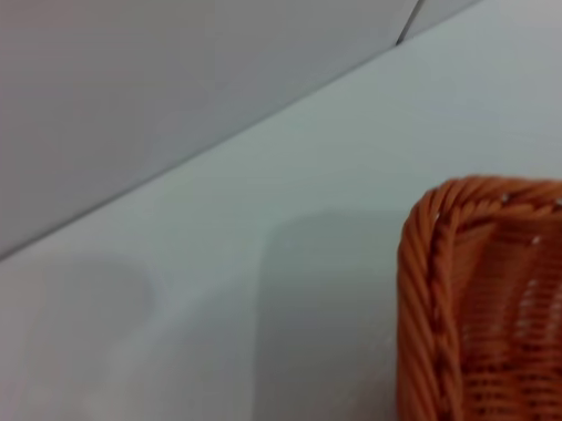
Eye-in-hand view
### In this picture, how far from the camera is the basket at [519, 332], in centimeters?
around 27 cm

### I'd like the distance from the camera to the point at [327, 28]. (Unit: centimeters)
around 29 cm

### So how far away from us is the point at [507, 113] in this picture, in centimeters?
around 35 cm

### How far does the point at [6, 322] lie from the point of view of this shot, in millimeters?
around 253 mm

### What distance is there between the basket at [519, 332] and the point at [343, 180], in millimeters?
around 100 mm

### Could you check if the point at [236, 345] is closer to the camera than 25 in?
yes

